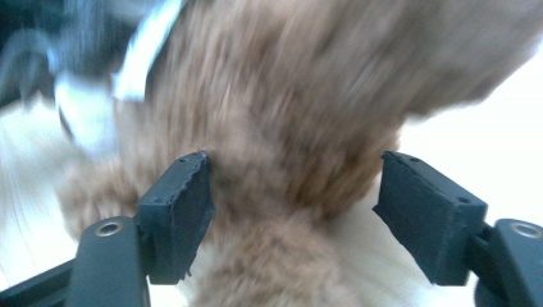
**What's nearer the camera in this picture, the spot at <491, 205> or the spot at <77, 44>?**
the spot at <491, 205>

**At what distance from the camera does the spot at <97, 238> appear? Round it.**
6 cm

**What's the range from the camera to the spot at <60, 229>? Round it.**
22 cm

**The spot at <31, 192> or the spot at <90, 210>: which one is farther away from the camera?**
the spot at <31, 192>

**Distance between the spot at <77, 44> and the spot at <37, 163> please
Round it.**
21 cm

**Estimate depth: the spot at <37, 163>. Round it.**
31 cm

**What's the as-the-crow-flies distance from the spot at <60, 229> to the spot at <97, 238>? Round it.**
21 cm

